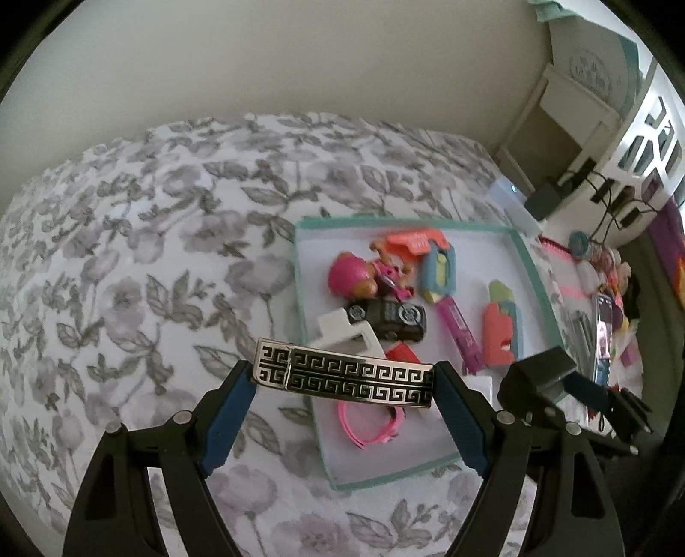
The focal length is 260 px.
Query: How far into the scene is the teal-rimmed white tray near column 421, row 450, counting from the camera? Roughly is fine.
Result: 19 centimetres.
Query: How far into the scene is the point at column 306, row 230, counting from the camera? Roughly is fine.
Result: 25 centimetres.
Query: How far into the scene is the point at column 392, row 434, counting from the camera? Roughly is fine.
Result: 18 centimetres.
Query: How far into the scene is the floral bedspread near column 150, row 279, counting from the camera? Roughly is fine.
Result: 22 centimetres.
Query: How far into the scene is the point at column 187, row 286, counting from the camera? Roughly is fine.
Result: 22 centimetres.
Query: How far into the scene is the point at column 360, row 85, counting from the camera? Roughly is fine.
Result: 38 centimetres.
